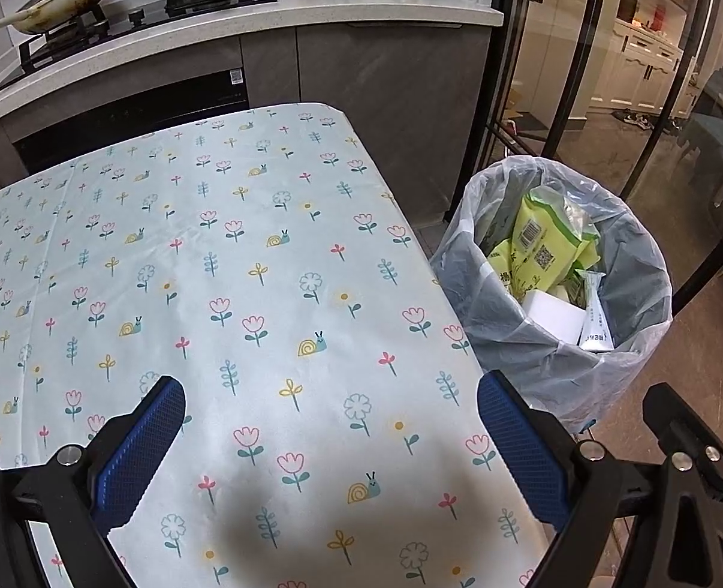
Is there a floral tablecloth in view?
yes
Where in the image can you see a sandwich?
I don't see any sandwich in this image.
